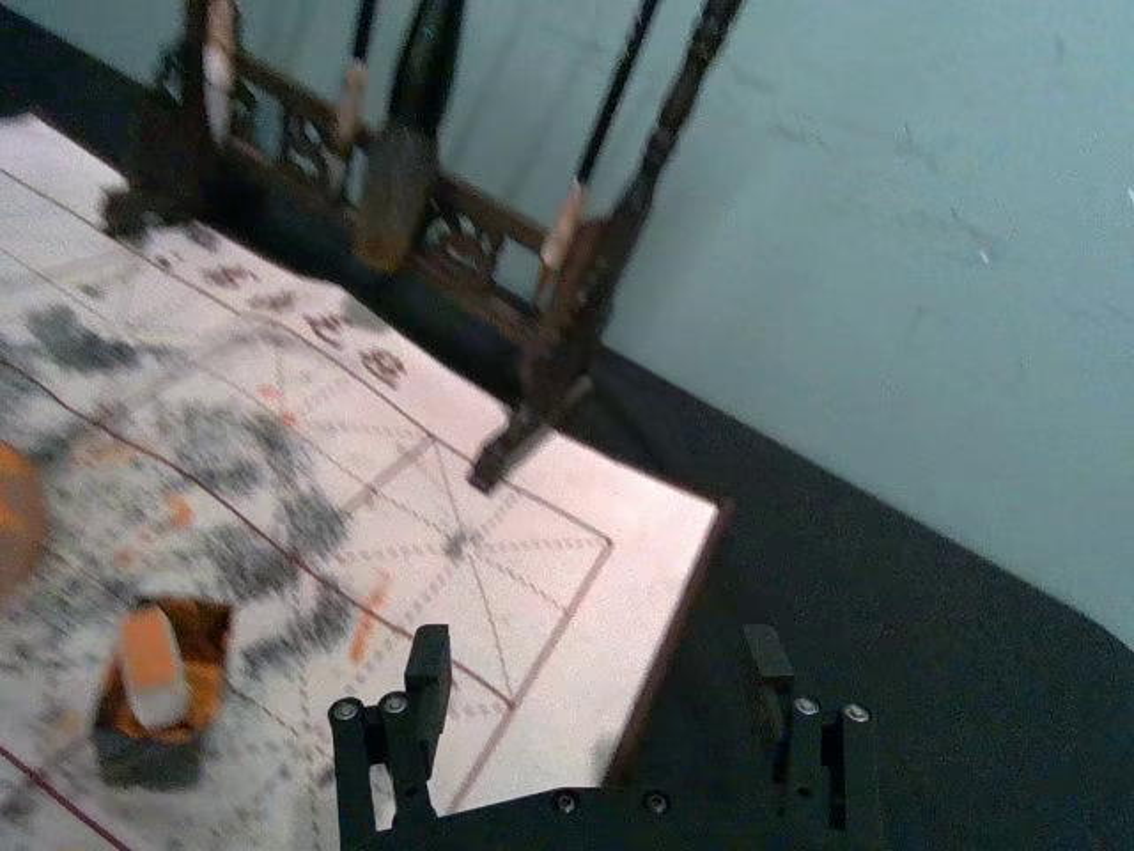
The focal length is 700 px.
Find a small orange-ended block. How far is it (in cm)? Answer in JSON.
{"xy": [155, 683], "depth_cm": 15.9}
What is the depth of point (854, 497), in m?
0.421
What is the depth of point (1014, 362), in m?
0.373
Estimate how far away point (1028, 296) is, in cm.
35.8
